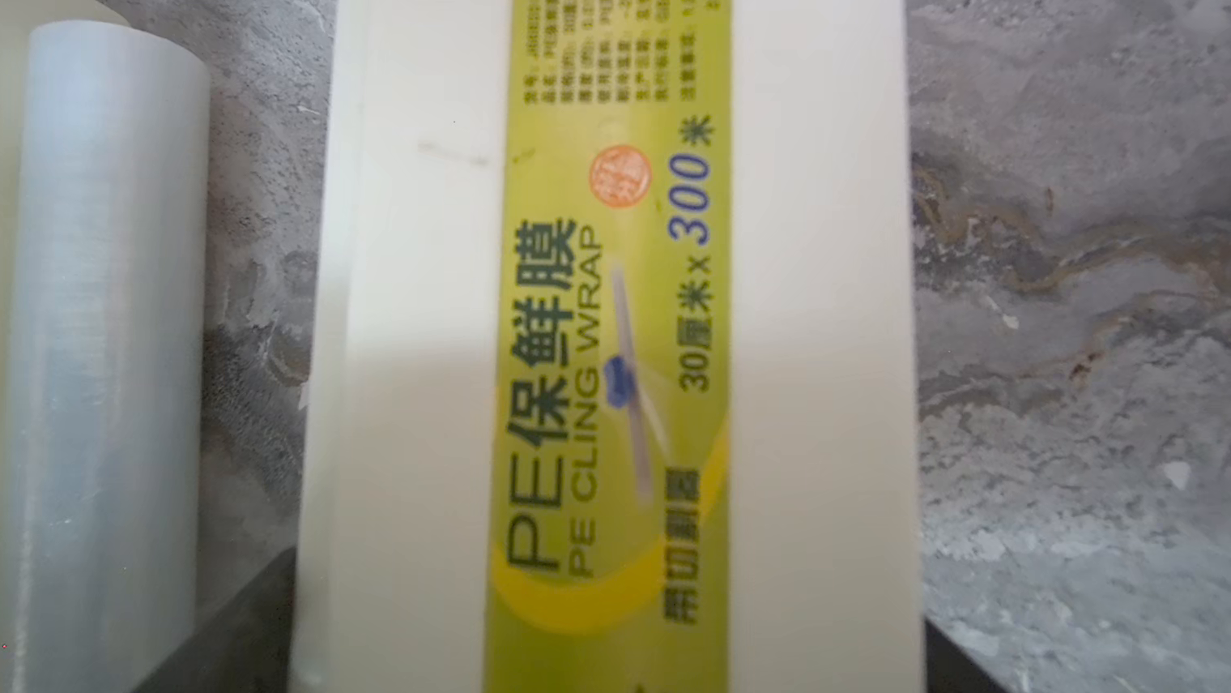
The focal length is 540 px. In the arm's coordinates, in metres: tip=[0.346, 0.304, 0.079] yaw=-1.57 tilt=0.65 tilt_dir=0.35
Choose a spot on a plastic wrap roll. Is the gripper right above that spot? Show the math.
Plastic wrap roll: pixel (94, 605)
Going straight down, the gripper lands at: (572, 580)
Error right in the image: about -0.146 m
Error up in the image: about -0.031 m
Image right, in the arm's axes = (cos(yaw), sin(yaw)) = (cos(-1.57), sin(-1.57)) = (0.001, -1.000)
Image up, in the arm's axes = (-sin(yaw), cos(yaw)) = (1.000, 0.001)
Move = error right * image right + error up * image up = -0.146 * (0.001, -1.000) + (-0.031) * (1.000, 0.001) = (-0.031, 0.146) m
Goal = tip + move = (0.346, 0.304) + (-0.031, 0.146) = (0.315, 0.450) m
Distance to move = sqrt((-0.031)^2 + 0.146^2) = 0.149 m
Lined up (within 0.02 m)? 0.149 >= 0.02, so no
